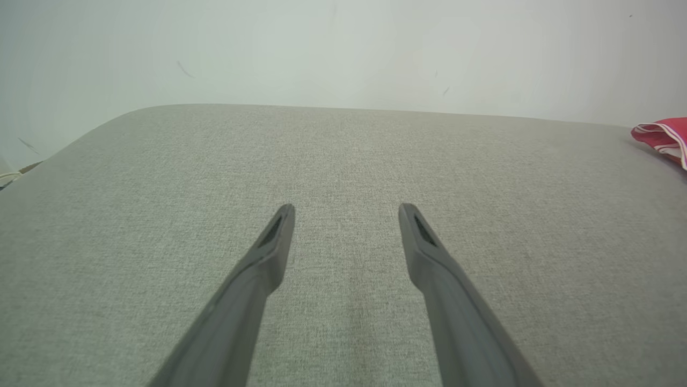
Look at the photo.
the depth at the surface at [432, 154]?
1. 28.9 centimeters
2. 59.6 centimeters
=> 1
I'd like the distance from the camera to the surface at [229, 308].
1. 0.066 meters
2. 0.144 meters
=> 1
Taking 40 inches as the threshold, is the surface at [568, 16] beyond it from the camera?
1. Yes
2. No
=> 2
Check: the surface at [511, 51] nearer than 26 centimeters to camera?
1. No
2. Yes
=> 1
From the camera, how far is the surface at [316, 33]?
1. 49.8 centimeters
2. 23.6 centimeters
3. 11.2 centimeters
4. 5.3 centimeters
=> 1
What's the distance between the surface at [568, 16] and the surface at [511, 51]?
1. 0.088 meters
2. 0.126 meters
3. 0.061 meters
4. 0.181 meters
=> 2
